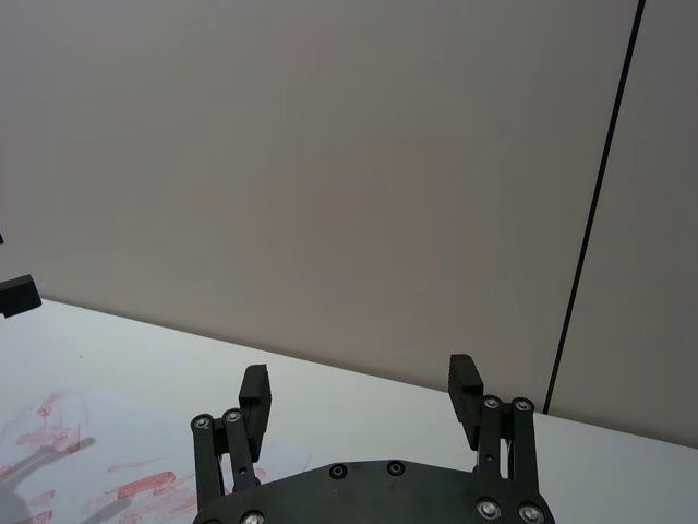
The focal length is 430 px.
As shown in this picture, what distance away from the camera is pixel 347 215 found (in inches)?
17.83

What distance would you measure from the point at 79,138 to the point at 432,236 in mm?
439

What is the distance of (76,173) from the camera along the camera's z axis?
53.1cm

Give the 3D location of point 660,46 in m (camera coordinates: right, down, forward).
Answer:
(0.244, -0.170, 0.335)

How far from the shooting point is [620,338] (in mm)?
417

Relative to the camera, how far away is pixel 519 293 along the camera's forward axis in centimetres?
42.9

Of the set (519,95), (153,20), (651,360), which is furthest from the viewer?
(153,20)

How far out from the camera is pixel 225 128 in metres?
0.46

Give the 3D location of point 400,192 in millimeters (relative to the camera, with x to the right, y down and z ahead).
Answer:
(50, -70, 432)

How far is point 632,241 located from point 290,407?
361mm

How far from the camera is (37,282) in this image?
23.73 inches

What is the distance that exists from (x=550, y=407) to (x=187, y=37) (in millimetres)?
551

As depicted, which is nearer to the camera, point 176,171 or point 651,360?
point 651,360

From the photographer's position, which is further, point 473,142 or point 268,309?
point 268,309

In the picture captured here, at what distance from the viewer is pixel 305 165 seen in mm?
450

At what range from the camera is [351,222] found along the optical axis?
454 mm

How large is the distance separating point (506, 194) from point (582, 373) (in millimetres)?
202

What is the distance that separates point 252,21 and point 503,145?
27.6 cm

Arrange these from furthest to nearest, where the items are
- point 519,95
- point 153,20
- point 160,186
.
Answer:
point 160,186 → point 153,20 → point 519,95

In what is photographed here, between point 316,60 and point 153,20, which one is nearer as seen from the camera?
point 316,60

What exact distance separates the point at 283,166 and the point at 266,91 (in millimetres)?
78

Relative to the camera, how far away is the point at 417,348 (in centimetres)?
47.5

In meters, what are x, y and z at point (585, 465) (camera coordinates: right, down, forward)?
(0.210, 0.183, 0.381)
